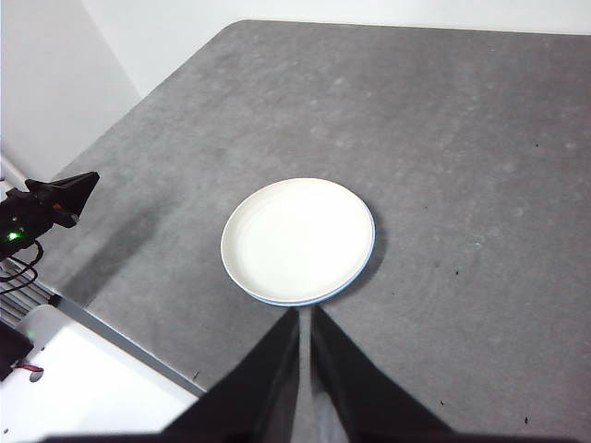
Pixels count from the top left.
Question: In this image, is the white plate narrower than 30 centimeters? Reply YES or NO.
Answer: YES.

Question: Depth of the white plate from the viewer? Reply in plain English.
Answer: 56.6 centimeters, roughly.

